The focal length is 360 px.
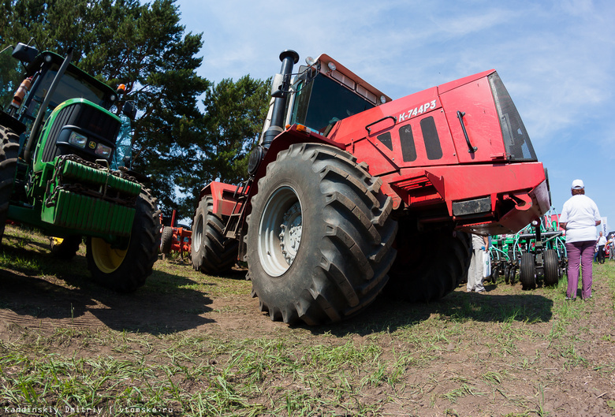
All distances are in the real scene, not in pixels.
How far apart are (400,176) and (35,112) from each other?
4.39 m

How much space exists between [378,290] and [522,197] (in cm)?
136

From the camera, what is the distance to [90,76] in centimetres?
491

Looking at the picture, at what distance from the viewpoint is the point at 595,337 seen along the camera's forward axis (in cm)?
288

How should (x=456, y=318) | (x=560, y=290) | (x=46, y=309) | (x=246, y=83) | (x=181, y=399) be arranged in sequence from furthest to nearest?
(x=246, y=83)
(x=560, y=290)
(x=456, y=318)
(x=46, y=309)
(x=181, y=399)

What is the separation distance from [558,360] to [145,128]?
1999cm

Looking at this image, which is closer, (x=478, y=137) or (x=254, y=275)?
(x=478, y=137)

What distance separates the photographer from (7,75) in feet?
15.6

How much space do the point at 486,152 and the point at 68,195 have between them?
11.6 ft

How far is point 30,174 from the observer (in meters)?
3.84

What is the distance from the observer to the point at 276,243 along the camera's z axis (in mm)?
3939

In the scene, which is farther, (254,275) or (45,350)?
(254,275)

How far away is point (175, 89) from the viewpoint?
760 inches

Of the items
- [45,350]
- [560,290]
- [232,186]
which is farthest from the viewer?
[232,186]

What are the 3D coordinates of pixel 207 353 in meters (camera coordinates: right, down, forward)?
(-0.66, 0.96, 2.41)

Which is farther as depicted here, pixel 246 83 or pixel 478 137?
pixel 246 83

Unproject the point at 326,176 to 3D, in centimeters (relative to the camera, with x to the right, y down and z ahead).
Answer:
(16, -28, 312)

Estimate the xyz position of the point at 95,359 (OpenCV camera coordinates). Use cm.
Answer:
(-119, 85, 205)

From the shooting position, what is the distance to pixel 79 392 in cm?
164

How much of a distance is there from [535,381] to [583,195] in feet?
13.7

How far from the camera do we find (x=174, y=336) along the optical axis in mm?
2734

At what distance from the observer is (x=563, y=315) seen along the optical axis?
11.7 feet

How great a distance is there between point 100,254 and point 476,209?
4.23 m
